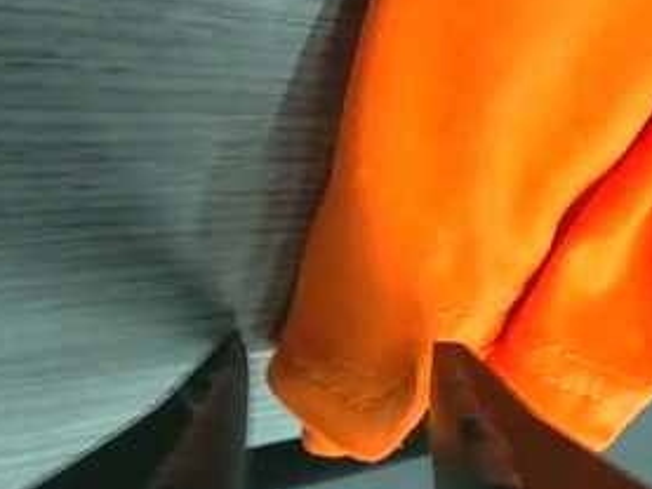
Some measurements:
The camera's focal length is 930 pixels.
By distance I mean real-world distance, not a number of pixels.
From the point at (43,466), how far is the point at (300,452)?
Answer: about 64 millimeters
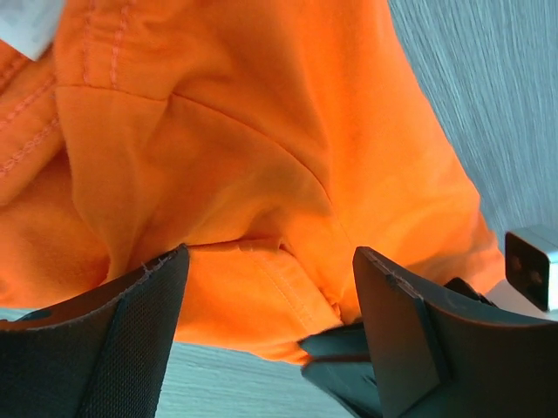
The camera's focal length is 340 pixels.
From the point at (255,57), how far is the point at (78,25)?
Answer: about 55 millimeters
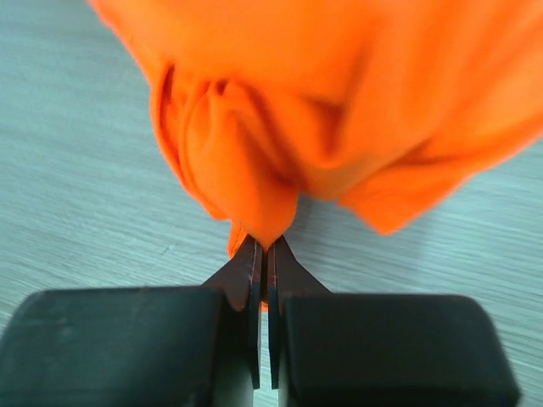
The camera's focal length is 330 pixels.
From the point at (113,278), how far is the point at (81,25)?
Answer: about 155 millimeters
